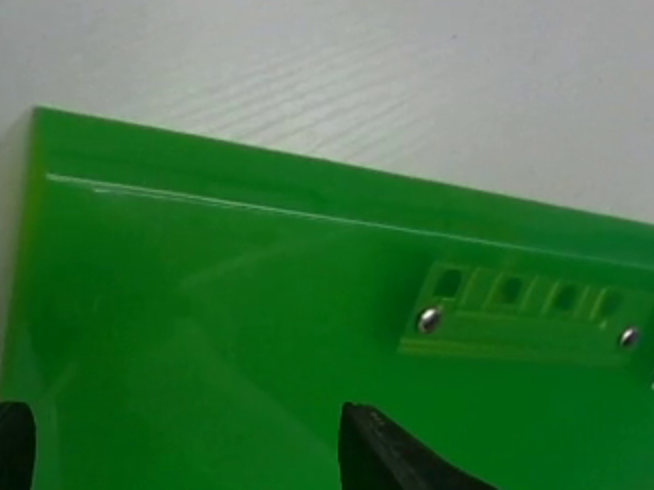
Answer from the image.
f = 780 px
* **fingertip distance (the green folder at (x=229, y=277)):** 4 cm.
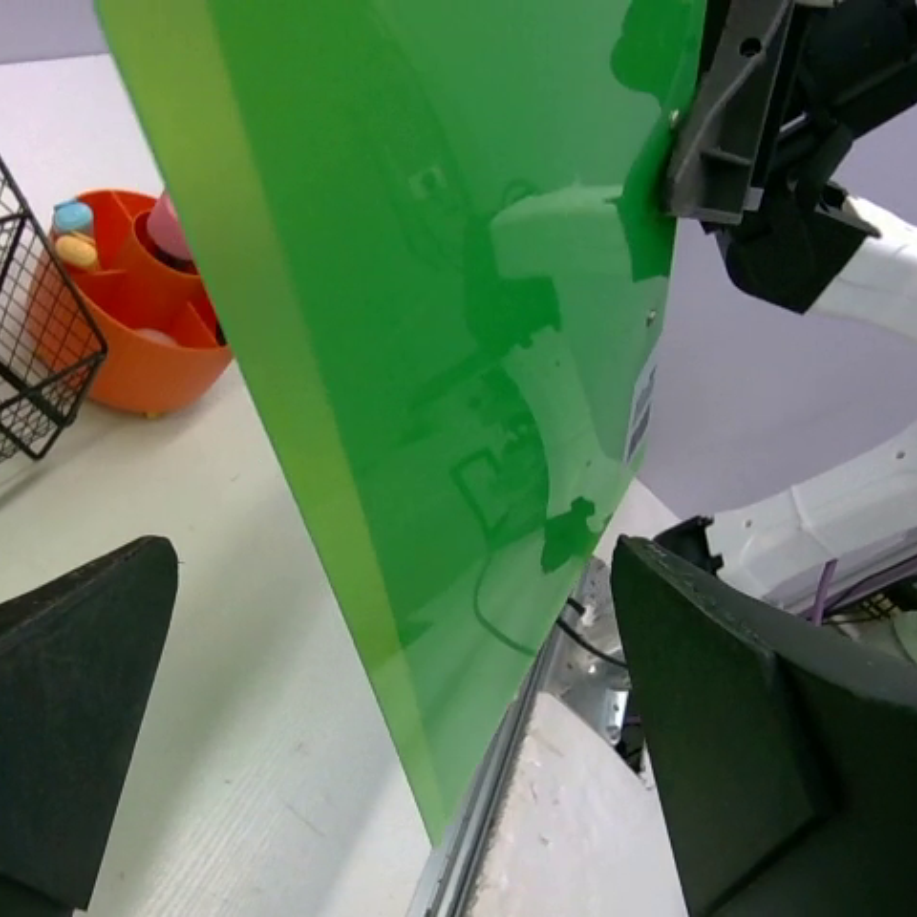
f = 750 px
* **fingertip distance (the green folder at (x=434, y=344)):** 4 cm.
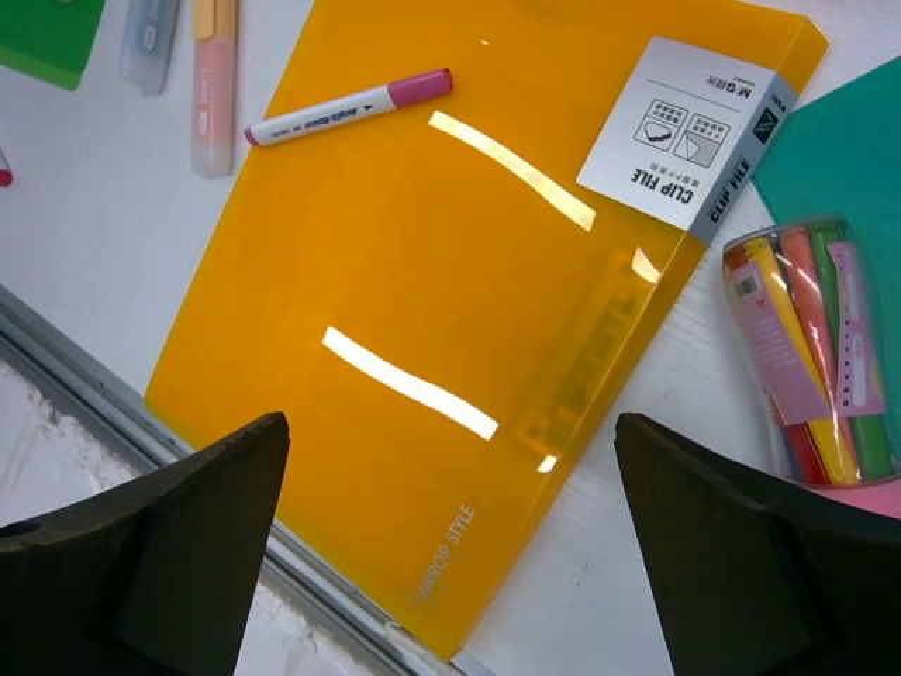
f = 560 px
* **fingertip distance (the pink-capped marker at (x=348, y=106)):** 20 cm.
